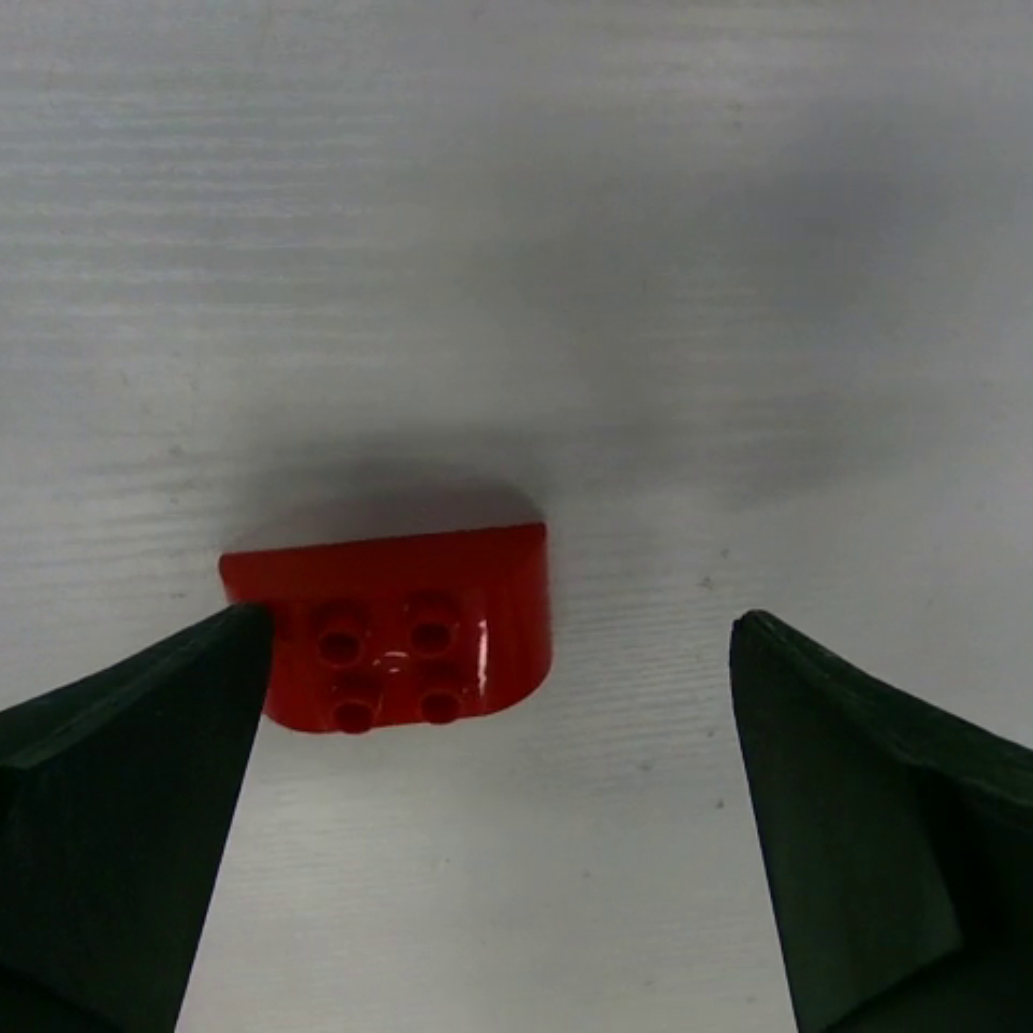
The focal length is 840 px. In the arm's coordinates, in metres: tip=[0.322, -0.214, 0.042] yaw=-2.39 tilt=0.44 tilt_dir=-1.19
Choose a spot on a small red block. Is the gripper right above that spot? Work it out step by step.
Small red block: at (416, 629)
Spot straight below the gripper: (491, 616)
Gap right in the image ≈ -0.013 m
Gap up in the image ≈ -0.001 m
Image right, in the arm's axes = (cos(yaw), sin(yaw)) = (cos(-2.39), sin(-2.39)) = (-0.731, -0.683)
Image up, in the arm's axes = (-sin(yaw), cos(yaw)) = (0.683, -0.731)
Move = gap right × image right + gap up × image up = -0.013 × (-0.731, -0.683) + (-0.001) × (0.683, -0.731) = (0.009, 0.010) m
New position = tip + move = (0.322, -0.214) + (0.009, 0.010) = (0.331, -0.204) m
Length of the move = √(0.009² + 0.010²) = 0.013 m
Lined up (within 0.02 m)? 0.013 < 0.02, so yes
